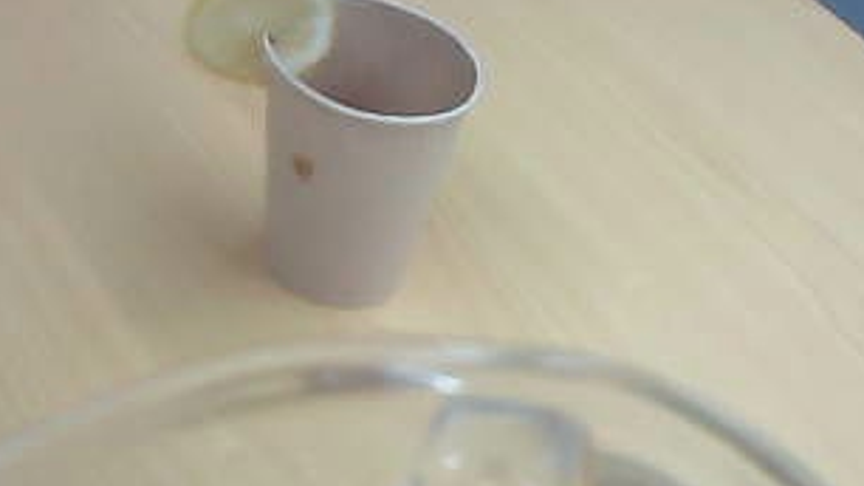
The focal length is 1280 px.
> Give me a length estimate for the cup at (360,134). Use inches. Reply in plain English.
End to end, the cup at (360,134) spans about 4 inches.
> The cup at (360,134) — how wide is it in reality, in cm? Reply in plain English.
To fit around the cup at (360,134), the fingers should spread 6 centimeters.
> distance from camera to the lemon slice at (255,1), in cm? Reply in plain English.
The estimated depth of the lemon slice at (255,1) from the camera is 41 centimeters.
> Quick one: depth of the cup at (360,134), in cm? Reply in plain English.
Along the camera's viewing axis, the cup at (360,134) is 41 centimeters out.
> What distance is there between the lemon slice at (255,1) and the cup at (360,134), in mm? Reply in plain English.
Between the lemon slice at (255,1) and the cup at (360,134), the distance is 53 millimeters.
